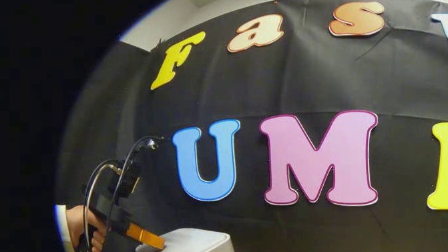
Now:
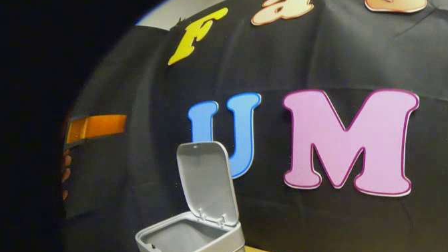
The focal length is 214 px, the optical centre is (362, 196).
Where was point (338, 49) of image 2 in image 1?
[306, 76]
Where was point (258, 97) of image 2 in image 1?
[237, 123]
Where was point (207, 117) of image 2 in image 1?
[191, 142]
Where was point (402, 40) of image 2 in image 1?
[361, 64]
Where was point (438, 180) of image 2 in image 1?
[402, 187]
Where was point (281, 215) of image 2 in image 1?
[264, 230]
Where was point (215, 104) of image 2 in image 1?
[198, 130]
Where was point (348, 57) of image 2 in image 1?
[314, 84]
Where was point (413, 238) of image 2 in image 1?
[386, 242]
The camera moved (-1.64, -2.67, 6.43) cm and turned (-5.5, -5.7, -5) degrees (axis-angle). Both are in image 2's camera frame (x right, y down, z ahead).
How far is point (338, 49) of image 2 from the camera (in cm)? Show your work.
Match in image 1: (306, 76)
Lens distortion: too large to triangulate
Depth by eye ≈ 42.8 cm
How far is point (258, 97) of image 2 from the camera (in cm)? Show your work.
Match in image 1: (237, 123)
Lens distortion: too large to triangulate
Depth by eye ≈ 48.6 cm
